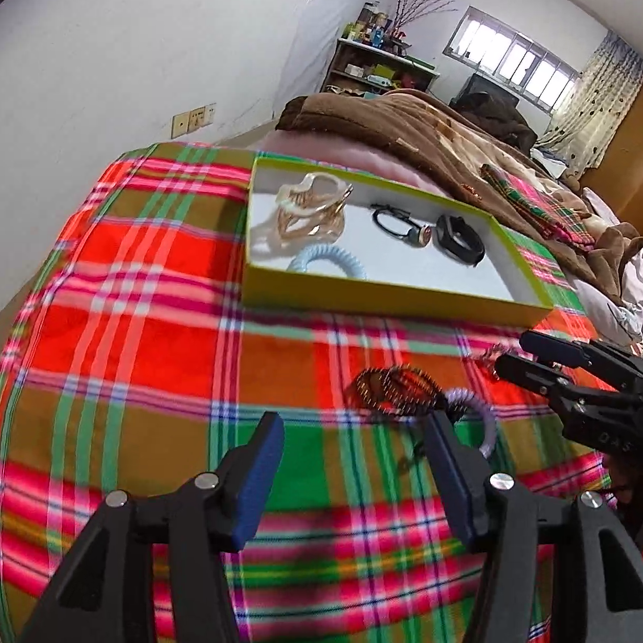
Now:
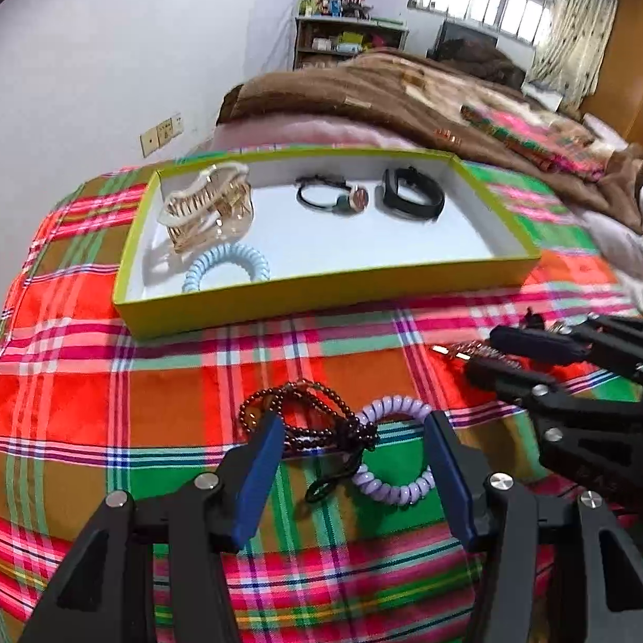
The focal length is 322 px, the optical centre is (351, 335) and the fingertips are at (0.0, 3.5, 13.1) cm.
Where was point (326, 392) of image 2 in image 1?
[423, 377]
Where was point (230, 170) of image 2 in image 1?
[330, 181]
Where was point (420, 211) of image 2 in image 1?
[466, 255]
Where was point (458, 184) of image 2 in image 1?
[491, 239]
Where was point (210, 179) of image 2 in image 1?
[312, 183]
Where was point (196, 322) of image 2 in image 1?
[307, 302]
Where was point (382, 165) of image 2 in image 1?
[438, 211]
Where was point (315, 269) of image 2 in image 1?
[402, 282]
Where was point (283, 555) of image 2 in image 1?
[388, 505]
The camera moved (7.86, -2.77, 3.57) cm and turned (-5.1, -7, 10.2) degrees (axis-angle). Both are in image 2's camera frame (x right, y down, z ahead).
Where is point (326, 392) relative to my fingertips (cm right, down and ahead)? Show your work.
Same point in image 1: (423, 377)
Lens distortion: small
Corrected for the turn = (423, 377) rotated by (5.1, 7, -10.2) degrees = (469, 332)
Shift in x = 469 − 326 = 143 px
Pixels from centre = 469 − 351 = 118 px
Depth = (focal length × move right − pixels from centre × move ahead) / shift = (322 × 7.86 − 118 × 3.57) / 143 = (2530.92 − 421.26) / 143 = 2109.66 / 143 = 14.8 cm
Right of the camera = (x − centre x) × depth / focal length = (326 − 351) × 14.8 / 322 = -1.1 cm
Down from the camera = (y − centre y) × depth / focal length = (392 − 335) × 14.8 / 322 = 2.6 cm
Offset = (right, down, depth) − fingertips = (-1.1, 2.6, 14.8) − (0.0, 3.5, 13.1) = (-1.1, -0.9, 1.7) cm
Between the fingers? no
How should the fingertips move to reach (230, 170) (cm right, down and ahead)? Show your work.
Same point in image 1: (330, 181)
Lens distortion: too large to triangulate
Depth ≈ 21.1 cm
Right of the camera ≈ -9.3 cm
Down from the camera ≈ -12.6 cm
Offset = (right, down, depth) − fingertips = (-9.3, -12.6, 21.1) − (0.0, 3.5, 13.1) = (-9.3, -16.1, 8.0) cm
Between the fingers? no
